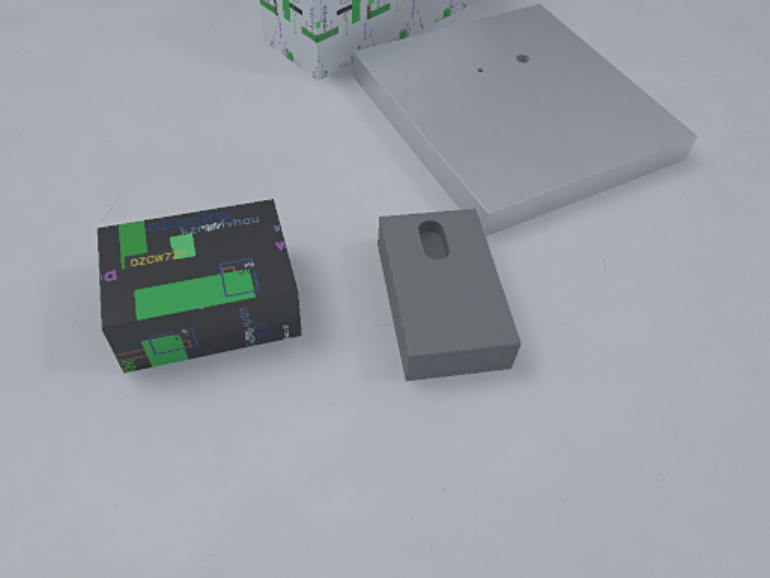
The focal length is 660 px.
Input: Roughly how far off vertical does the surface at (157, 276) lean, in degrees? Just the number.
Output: 90
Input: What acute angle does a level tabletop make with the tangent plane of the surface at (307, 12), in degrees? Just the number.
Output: 90
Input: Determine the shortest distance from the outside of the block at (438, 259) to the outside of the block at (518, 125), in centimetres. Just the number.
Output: 0.7
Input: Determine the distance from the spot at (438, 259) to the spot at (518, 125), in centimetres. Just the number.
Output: 12.7
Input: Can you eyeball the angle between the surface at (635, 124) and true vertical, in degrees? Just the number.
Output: 90
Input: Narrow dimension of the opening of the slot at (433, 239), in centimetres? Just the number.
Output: 1.4
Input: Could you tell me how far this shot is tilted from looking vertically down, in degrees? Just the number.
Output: 38
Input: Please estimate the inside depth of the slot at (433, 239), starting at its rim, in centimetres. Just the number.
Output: 0.9
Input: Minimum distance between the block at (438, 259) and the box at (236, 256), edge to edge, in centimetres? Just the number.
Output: 5.0
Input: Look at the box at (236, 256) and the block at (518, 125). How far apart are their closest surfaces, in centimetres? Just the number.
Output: 11.4
